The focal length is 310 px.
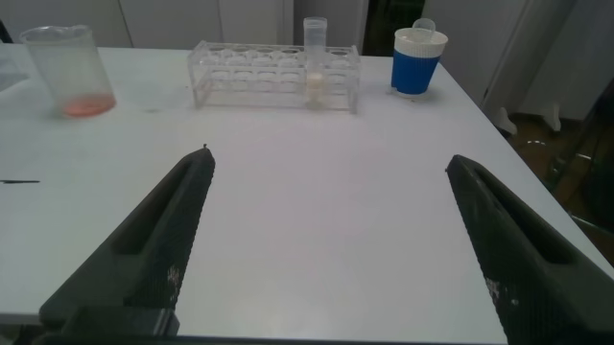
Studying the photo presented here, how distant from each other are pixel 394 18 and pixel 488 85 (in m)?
1.564

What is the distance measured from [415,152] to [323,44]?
190mm

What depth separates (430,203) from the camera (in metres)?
0.321

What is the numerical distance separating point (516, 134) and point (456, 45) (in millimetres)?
636

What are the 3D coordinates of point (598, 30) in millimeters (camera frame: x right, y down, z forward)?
(1414, -702, 1486)

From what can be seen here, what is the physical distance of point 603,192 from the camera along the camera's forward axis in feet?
3.963

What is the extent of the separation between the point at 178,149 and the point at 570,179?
5.508ft

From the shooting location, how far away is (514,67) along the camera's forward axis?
149.3 centimetres

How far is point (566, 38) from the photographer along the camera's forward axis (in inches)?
60.69

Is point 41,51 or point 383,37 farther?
point 383,37

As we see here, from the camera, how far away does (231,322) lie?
0.734 feet

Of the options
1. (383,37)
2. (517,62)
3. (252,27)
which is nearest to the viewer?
(252,27)

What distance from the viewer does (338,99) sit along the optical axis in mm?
479

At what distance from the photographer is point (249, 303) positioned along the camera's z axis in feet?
0.771

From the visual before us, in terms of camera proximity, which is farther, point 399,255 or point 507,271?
point 399,255

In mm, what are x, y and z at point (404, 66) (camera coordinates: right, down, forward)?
(153, -167, 474)

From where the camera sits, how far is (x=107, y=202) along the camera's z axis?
0.309 meters

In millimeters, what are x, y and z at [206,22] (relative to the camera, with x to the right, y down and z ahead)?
(-402, -634, 1277)

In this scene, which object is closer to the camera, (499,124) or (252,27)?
(252,27)

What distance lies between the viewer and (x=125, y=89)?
0.500 m

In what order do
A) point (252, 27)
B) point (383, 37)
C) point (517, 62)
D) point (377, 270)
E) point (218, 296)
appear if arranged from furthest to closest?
1. point (383, 37)
2. point (517, 62)
3. point (252, 27)
4. point (377, 270)
5. point (218, 296)

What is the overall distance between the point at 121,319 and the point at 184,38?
1.473 m

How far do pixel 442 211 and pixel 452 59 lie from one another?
141.7cm
